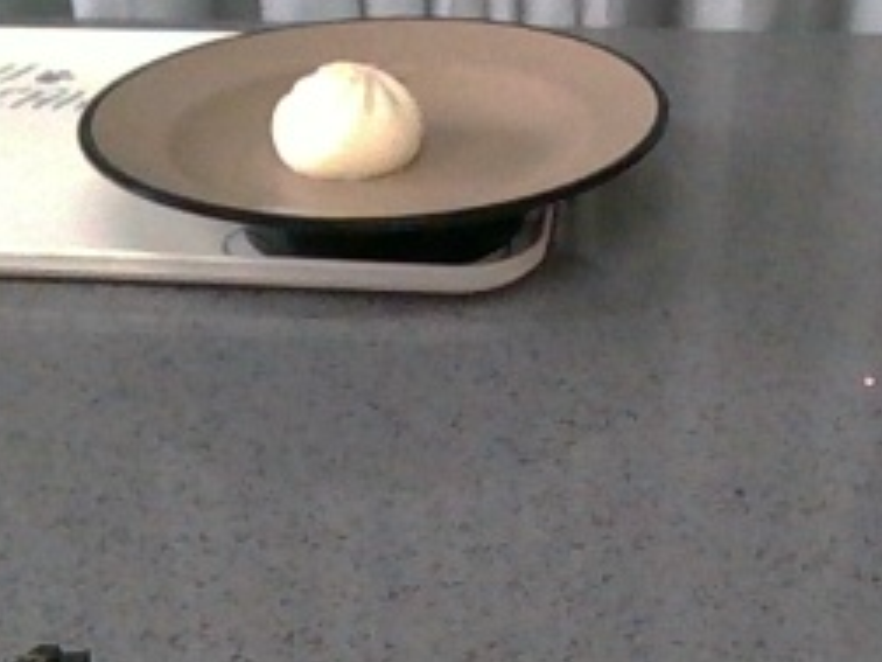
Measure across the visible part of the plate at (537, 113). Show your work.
True size ≈ 21.6 cm
Edges: (90, 155), (661, 100)
Size in the image = √((661 − 90)² + (155 − 100)²) = 574 px
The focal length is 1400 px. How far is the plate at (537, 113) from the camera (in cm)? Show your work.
Distance = focal length × true size / size in the image = 1400 × 21.6 / 574 = 52.7 cm
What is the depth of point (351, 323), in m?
0.495
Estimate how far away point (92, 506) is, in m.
0.401
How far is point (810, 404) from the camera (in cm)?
44.7
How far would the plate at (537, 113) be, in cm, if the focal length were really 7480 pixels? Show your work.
Distance = focal length × true size / size in the image = 7480 × 21.6 / 574 = 281.5 cm
